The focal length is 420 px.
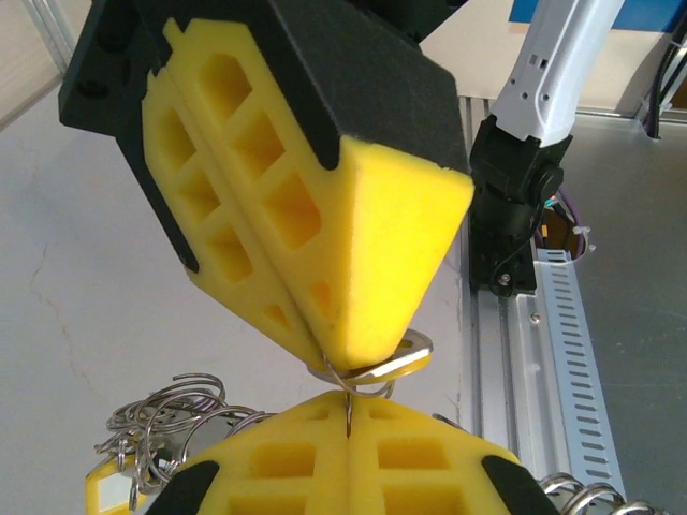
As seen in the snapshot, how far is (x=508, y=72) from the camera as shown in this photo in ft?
2.237

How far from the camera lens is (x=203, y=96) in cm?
7.2

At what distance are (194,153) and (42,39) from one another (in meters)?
0.914

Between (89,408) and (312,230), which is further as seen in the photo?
(89,408)

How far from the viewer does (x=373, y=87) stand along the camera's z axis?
0.066 m

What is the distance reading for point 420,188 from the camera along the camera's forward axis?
0.065 metres

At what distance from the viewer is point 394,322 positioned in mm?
73

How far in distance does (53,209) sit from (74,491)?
1.188 ft

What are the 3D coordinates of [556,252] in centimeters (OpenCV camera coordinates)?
(25.0, -0.5, 49.4)

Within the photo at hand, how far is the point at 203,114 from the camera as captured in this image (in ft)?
0.239

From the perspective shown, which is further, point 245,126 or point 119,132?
point 119,132

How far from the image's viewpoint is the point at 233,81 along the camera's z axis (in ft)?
0.233

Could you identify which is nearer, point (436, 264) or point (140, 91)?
point (436, 264)

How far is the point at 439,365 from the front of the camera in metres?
0.403

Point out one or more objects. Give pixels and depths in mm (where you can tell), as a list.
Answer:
- thin wire [346, 408]
- flat metal key [389, 362]: 77 mm

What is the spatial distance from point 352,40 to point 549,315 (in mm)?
439

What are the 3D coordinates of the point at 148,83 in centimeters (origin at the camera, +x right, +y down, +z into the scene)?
(-4.0, -3.6, 8.6)

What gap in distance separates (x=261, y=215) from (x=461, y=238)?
0.464 metres
